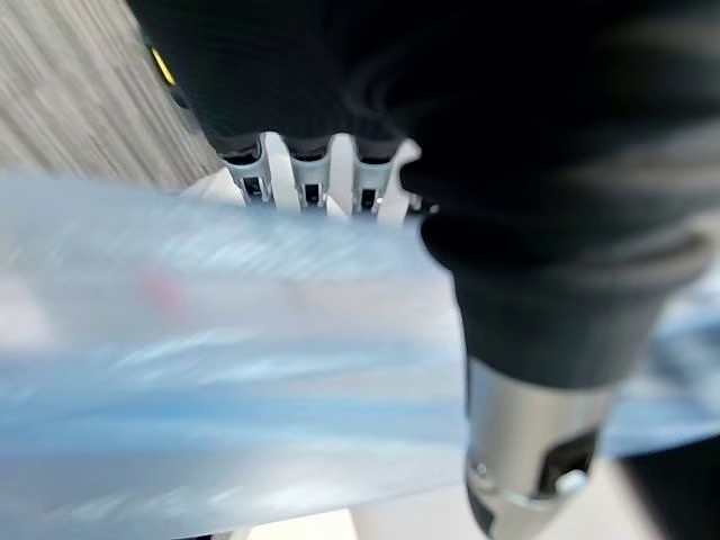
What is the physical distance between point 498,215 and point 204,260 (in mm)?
117

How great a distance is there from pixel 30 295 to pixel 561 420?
16.6 cm

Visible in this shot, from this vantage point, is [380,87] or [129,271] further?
[129,271]

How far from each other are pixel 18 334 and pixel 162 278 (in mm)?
47

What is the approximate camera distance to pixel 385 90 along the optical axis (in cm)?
6.5

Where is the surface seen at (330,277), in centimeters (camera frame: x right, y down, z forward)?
(-1.6, -0.5, 14.7)

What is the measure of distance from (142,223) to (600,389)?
0.150m

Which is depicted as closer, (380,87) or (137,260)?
(380,87)

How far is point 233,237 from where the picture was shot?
0.140 meters

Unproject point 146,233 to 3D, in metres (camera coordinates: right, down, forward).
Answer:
(-0.083, -0.021, 0.133)

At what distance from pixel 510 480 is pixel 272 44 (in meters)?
0.096

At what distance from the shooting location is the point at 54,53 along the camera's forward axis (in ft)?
2.492

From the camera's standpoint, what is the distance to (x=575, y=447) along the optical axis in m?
0.068

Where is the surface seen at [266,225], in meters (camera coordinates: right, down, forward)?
(-0.040, -0.026, 0.140)

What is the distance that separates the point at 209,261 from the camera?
139mm

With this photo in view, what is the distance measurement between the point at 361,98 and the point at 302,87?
0.013m

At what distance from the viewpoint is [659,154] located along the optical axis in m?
0.051

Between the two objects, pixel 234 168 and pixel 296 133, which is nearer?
pixel 296 133

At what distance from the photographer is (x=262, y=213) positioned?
0.136 meters

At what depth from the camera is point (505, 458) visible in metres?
0.071

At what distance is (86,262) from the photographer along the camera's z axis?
130 mm
